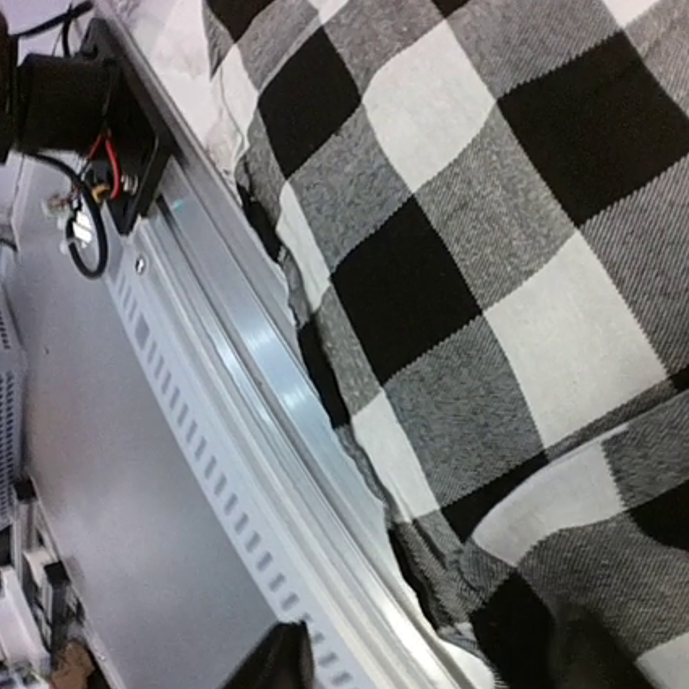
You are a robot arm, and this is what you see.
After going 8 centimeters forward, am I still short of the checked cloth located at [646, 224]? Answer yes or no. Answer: no
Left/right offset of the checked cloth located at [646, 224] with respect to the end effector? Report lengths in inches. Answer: right by 2.0 inches
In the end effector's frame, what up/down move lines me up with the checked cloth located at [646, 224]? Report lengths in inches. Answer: up by 2.5 inches
